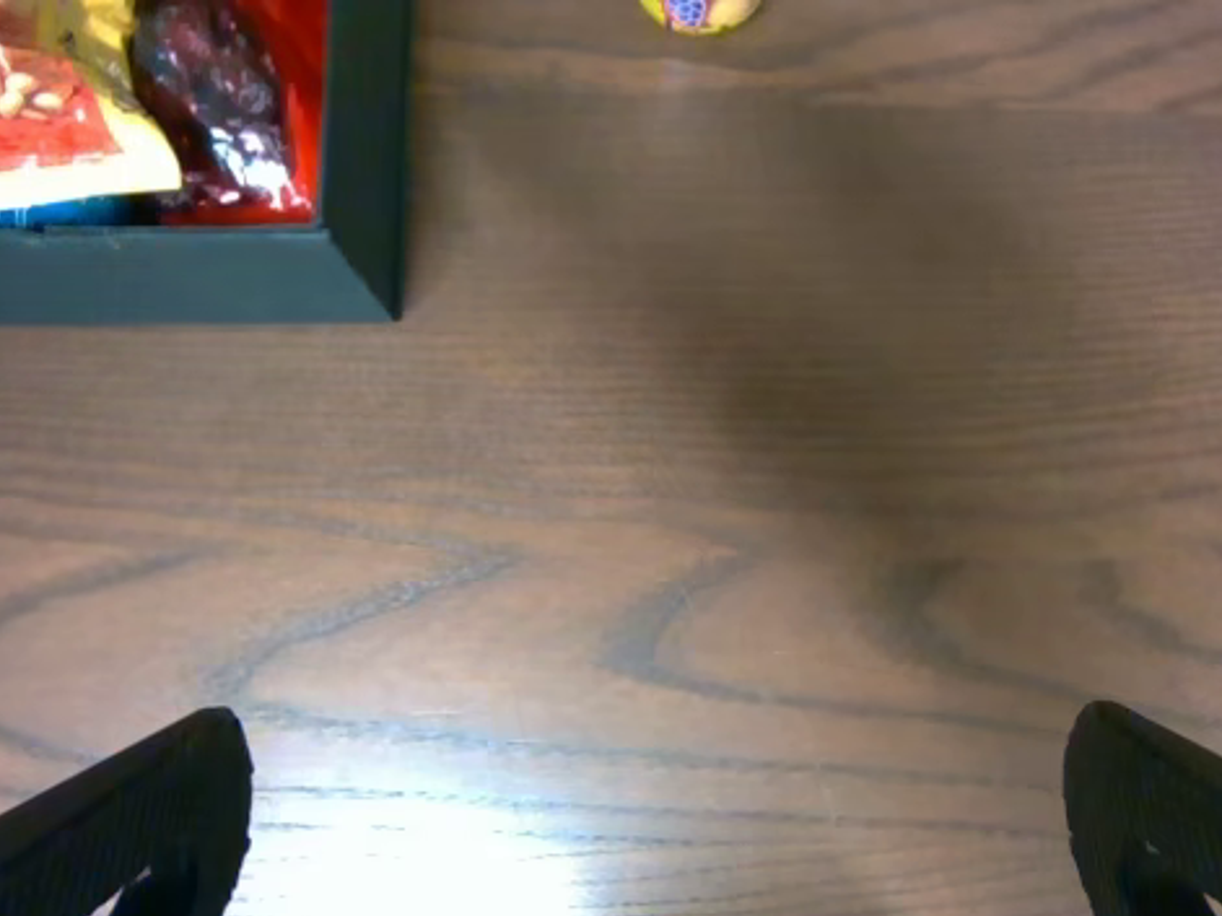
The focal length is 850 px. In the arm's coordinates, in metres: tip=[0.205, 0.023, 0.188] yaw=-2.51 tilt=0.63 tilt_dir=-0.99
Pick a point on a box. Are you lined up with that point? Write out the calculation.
Box: at (317, 271)
Going straight down, the gripper lands at: (624, 681)
Gap right in the image: about -0.096 m
Gap up in the image: about 0.124 m
Image right, in the arm's axes = (cos(yaw), sin(yaw)) = (cos(-2.51), sin(-2.51)) = (-0.807, -0.590)
Image up, in the arm's axes = (-sin(yaw), cos(yaw)) = (0.590, -0.807)
Move = gap right * image right + gap up * image up = -0.096 * (-0.807, -0.590) + 0.124 * (0.590, -0.807) = (0.151, -0.043) m
New position = tip + move = (0.205, 0.023) + (0.151, -0.043) = (0.356, -0.020) m
Distance to move = sqrt(0.151^2 + (-0.043)^2) = 0.157 m
Lined up (within 0.02 m)? 0.157 >= 0.02, so no
